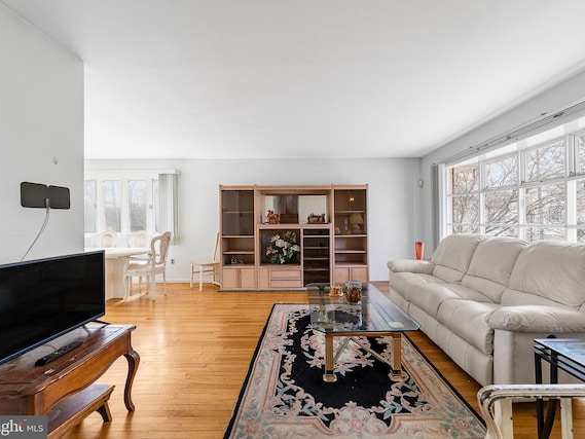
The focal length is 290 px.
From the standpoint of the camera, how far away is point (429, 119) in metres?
3.51

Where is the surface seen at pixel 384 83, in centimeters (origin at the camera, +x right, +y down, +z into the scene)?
(81, -120, 256)

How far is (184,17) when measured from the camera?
68.8 inches

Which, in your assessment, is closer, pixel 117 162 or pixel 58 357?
pixel 58 357

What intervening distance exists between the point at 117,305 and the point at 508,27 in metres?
5.40

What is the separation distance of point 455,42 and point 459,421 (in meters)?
2.45

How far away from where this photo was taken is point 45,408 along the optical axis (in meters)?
1.33

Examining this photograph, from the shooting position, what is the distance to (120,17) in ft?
5.79

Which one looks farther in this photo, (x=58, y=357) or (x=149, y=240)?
(x=149, y=240)

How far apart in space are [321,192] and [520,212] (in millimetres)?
3150

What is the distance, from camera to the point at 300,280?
5.26 m

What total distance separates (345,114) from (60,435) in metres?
3.42

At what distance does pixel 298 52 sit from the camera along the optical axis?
2104 millimetres

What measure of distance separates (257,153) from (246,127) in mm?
1474

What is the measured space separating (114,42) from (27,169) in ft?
3.23

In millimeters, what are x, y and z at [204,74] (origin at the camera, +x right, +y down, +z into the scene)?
(-716, -1182, 2424)

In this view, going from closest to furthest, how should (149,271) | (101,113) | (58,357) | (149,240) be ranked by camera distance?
(58,357), (101,113), (149,271), (149,240)

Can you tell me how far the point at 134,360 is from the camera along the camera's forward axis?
2001mm

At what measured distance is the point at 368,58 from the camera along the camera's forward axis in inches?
84.8

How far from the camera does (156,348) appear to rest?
2972 millimetres

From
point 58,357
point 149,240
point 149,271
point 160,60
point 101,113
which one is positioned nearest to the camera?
point 58,357

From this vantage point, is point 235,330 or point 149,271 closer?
point 235,330

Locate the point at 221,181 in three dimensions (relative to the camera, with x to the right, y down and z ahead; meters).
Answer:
(-1.40, -0.76, 5.89)
